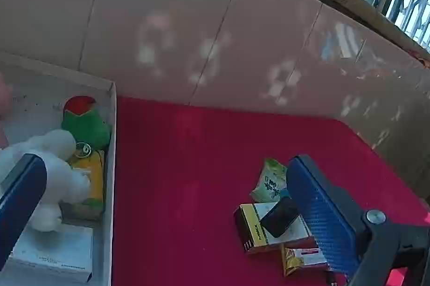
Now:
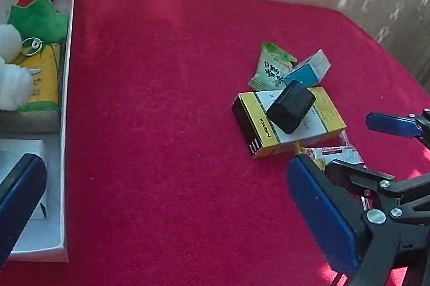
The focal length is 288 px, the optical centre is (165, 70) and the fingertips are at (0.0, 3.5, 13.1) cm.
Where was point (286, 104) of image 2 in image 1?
[278, 214]
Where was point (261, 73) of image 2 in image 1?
[261, 187]
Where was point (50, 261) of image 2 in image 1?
out of view
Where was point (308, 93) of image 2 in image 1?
[296, 206]
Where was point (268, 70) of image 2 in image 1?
[267, 183]
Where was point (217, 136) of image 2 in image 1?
[220, 236]
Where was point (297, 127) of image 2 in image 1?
[284, 232]
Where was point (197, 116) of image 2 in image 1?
[206, 220]
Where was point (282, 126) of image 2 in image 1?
[272, 231]
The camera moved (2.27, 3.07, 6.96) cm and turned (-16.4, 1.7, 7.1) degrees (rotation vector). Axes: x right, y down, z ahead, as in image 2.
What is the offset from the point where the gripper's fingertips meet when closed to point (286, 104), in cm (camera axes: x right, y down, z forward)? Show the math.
Same point in image 1: (278, 214)
Lens distortion: too large to triangulate
Estimated depth ≈ 22.1 cm
Right of the camera ≈ 9.9 cm
Down from the camera ≈ 2.8 cm
From the fingertips = (right, down, depth) - fingertips = (9.9, 2.8, 22.1) - (0.0, 3.5, 13.1) = (9.9, -0.7, 9.0) cm
Would closing now pinch that exact spot? no
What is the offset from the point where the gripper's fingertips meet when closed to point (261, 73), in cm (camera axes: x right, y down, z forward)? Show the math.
Same point in image 1: (261, 187)
Lens distortion: too large to triangulate
Estimated depth ≈ 29.6 cm
Right of the camera ≈ 10.3 cm
Down from the camera ≈ 0.4 cm
From the fingertips = (right, down, depth) - fingertips = (10.3, 0.4, 29.6) - (0.0, 3.5, 13.1) = (10.3, -3.1, 16.5) cm
Would closing now pinch that exact spot? no
